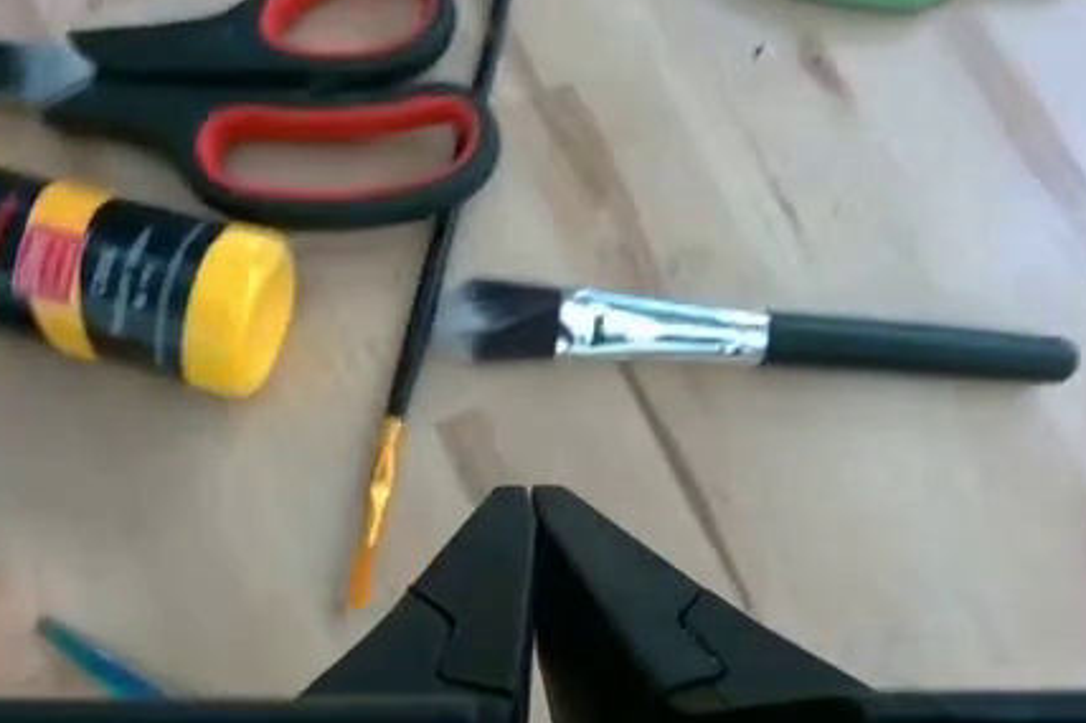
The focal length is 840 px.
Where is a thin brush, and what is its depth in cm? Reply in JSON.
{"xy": [430, 282], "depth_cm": 18.7}
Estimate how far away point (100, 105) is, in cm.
18.8
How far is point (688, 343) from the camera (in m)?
0.183
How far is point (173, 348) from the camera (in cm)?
16.0
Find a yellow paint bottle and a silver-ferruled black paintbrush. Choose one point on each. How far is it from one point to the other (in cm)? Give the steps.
Yellow paint bottle: at (148, 285), depth ≈ 15.6 cm
Silver-ferruled black paintbrush: at (508, 320), depth ≈ 18.2 cm
Offset in the image plane ≈ 6.9 cm
Depth offset = 18.2 − 15.6 = 2.6 cm
Total distance = √(offset in the image plane² + depth offset²) = √(6.9² + 2.6²) = 7.4 cm
